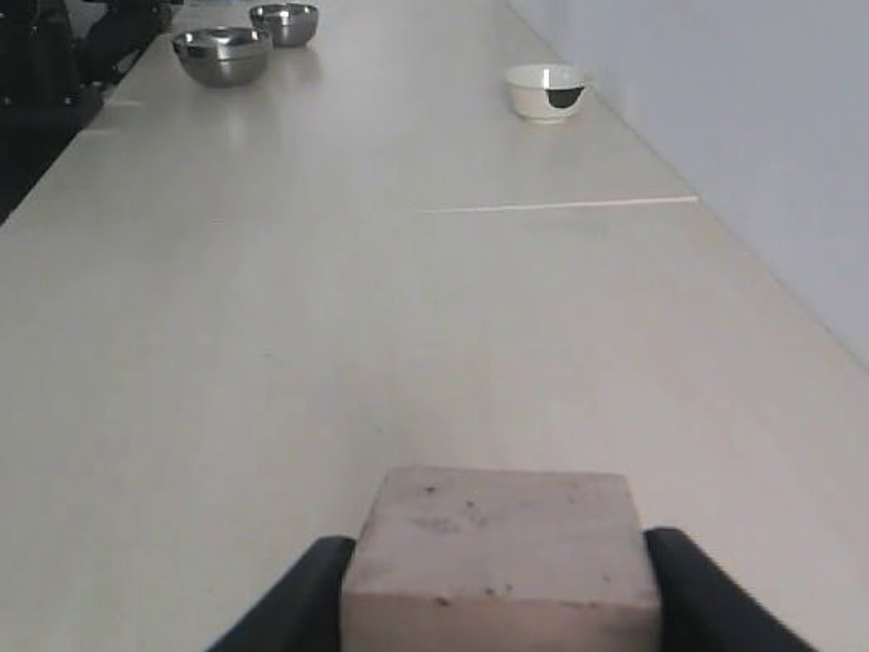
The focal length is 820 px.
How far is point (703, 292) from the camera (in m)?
0.695
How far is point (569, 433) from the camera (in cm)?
53.5
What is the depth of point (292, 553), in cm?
44.6
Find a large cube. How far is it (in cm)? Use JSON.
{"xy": [503, 606], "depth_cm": 9.7}
